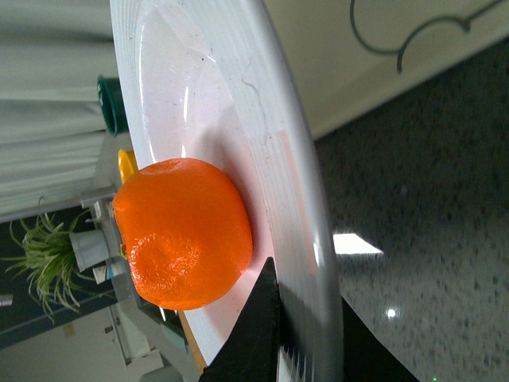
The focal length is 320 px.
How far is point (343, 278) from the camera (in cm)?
21.6
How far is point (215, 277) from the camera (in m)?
0.14
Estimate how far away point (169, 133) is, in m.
0.20
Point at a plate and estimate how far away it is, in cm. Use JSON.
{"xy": [207, 87], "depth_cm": 15.8}
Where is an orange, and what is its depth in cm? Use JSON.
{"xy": [180, 215], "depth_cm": 13.5}
